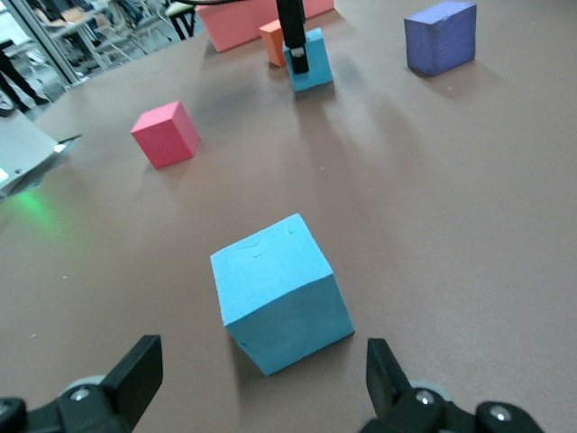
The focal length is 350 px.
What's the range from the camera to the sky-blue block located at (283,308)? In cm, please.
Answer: 18.5 cm.
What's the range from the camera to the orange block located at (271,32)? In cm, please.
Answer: 60.4 cm.
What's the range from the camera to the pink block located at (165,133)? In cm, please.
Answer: 45.0 cm.
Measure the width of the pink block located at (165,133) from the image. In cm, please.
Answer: 7.8 cm.
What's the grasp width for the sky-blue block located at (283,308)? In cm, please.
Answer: 6.2 cm.
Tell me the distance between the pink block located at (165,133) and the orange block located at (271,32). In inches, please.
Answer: 11.6 in.
